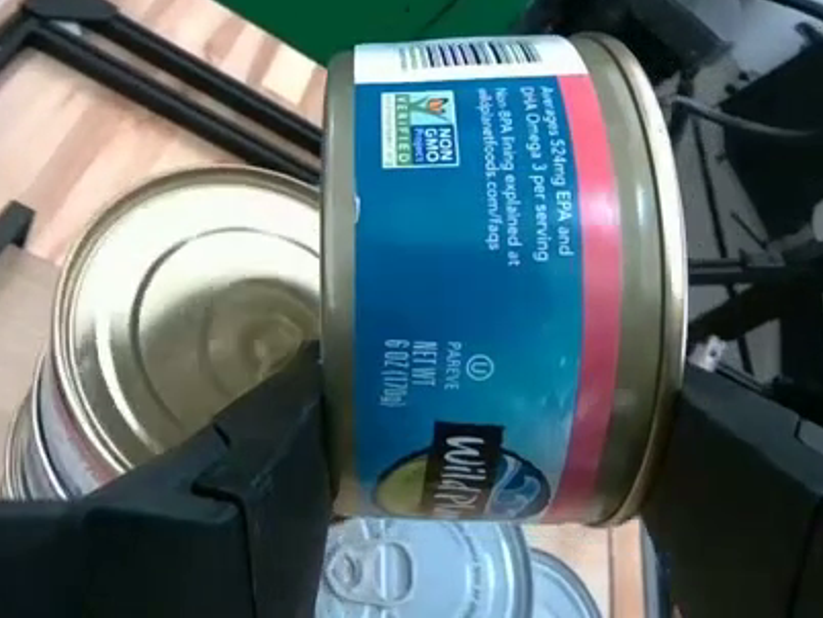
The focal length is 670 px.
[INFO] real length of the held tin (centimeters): 7.2
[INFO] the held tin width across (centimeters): 4.6
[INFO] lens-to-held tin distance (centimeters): 8.2
